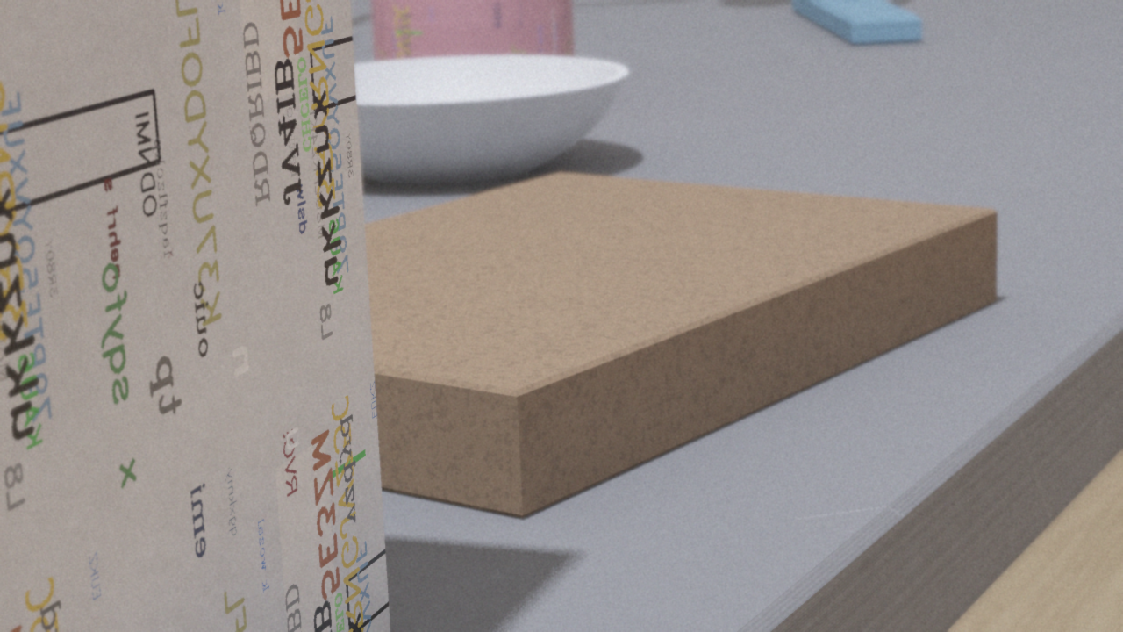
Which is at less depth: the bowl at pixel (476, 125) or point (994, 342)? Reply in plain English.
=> Point (994, 342) is closest.
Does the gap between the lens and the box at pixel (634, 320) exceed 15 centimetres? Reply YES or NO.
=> YES.
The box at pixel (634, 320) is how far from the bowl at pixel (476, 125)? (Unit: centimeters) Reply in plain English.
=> Around 24.2 centimetres, point to point.
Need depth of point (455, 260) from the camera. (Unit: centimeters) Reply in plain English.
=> Roughly 42.5 centimetres.
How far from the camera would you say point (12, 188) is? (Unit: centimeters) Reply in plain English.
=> It's about 19.8 centimetres away.
